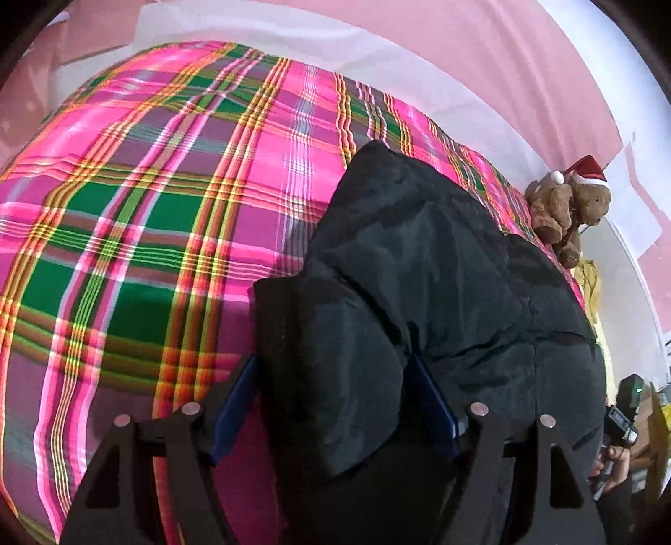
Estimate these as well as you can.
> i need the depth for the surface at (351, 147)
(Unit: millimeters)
Approximately 303 mm.
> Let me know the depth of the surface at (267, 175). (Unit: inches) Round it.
8 in, roughly.
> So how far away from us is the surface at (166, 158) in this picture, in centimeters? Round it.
I'd estimate 17 cm.
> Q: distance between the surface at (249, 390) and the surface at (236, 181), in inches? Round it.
roughly 6 in
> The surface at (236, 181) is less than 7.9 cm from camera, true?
no
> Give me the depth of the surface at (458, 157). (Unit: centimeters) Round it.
Around 54 cm.
